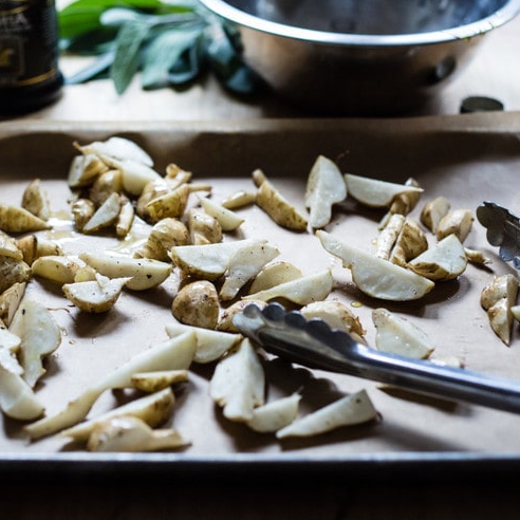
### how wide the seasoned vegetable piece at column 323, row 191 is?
2.6 centimetres.

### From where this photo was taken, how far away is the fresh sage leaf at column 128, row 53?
98.0 centimetres.

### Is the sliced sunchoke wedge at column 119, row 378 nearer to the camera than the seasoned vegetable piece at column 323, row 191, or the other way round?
The sliced sunchoke wedge.

